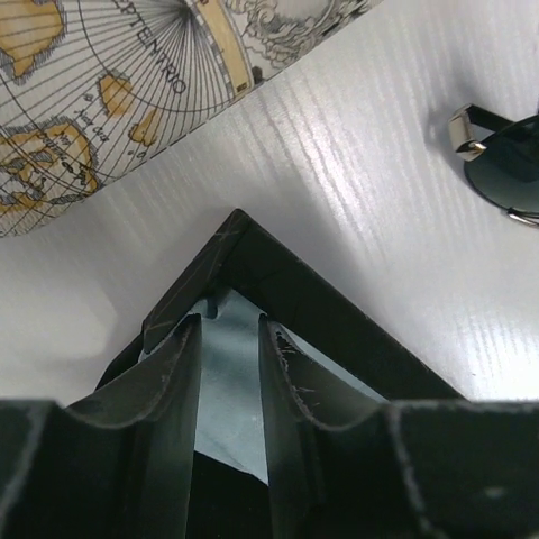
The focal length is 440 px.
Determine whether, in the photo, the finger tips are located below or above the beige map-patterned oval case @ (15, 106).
In the photo, the finger tips are below the beige map-patterned oval case @ (15, 106).
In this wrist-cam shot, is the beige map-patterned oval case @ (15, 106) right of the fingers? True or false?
False.
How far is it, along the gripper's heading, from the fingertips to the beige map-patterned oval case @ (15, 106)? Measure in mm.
I'd say 6 mm.
